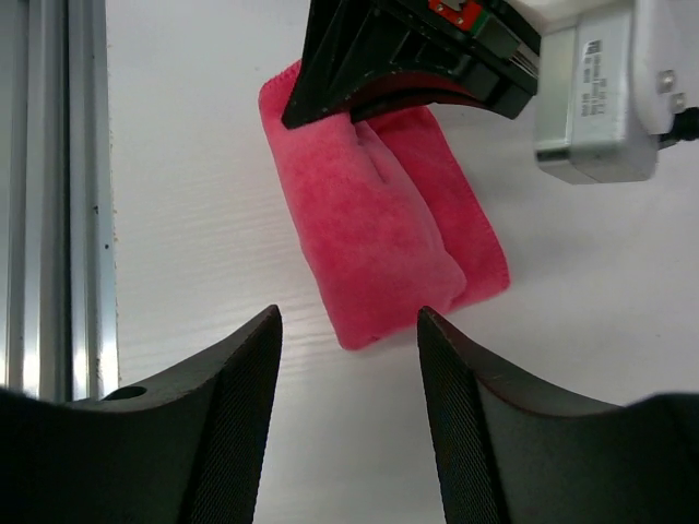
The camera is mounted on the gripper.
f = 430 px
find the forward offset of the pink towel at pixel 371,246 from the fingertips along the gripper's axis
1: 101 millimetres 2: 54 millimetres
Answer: 2
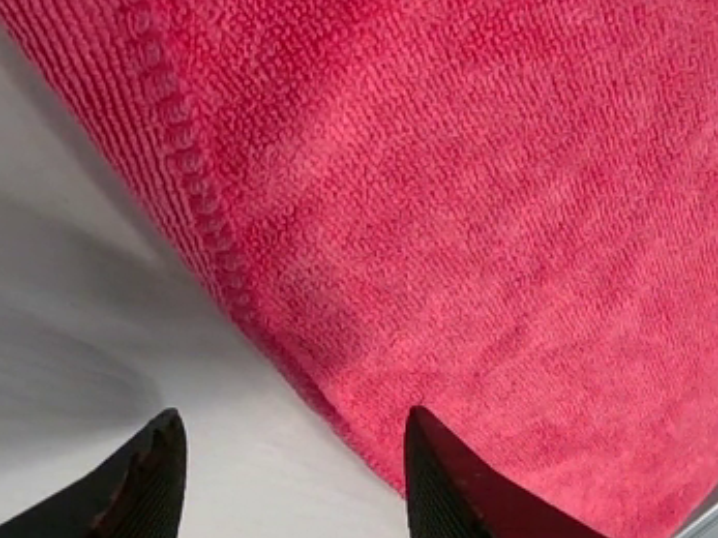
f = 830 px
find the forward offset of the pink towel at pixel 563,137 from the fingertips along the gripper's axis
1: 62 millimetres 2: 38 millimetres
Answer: 2
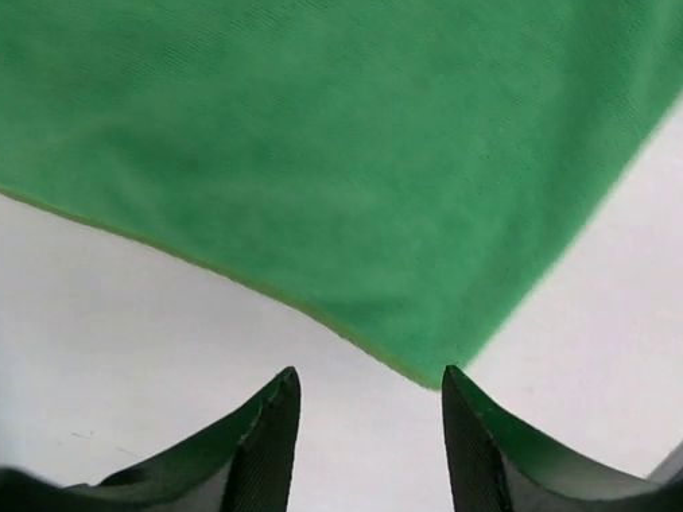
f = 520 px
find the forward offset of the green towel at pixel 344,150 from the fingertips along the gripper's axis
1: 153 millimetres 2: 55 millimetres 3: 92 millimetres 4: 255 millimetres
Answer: 3
